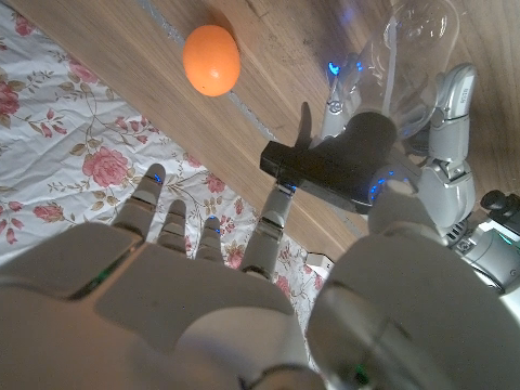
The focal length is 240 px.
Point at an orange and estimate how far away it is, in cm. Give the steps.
Position in the image: (211, 60)
Opposite edges: (183, 60), (238, 60)
Span in pixels = 238 - 183 = 55 px
Real span: about 6.7 cm
Depth = focal length * real span / span in pixels = 240 * 6.7 / 55 = 29.2 cm
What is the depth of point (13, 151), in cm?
42.2
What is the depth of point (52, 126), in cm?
45.7
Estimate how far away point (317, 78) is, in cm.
31.7
